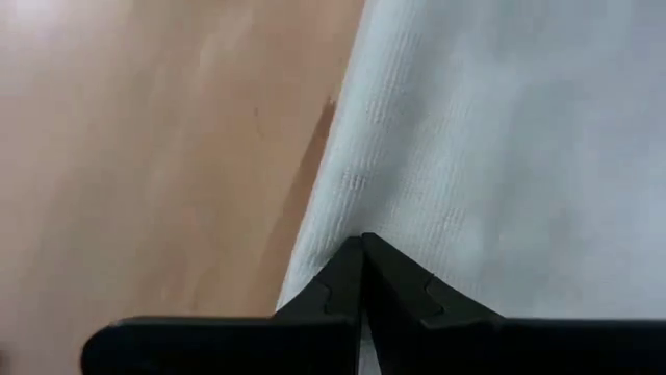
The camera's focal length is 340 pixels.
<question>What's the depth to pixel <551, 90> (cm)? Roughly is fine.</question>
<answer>13 cm.</answer>
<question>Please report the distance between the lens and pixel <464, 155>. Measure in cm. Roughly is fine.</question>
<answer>13 cm.</answer>
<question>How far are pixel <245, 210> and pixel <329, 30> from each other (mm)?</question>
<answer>86 mm.</answer>
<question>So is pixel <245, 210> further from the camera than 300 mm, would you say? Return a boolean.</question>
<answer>False</answer>
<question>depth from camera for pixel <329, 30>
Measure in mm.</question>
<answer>148 mm.</answer>
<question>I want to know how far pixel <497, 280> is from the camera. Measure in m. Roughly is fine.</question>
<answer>0.13 m.</answer>
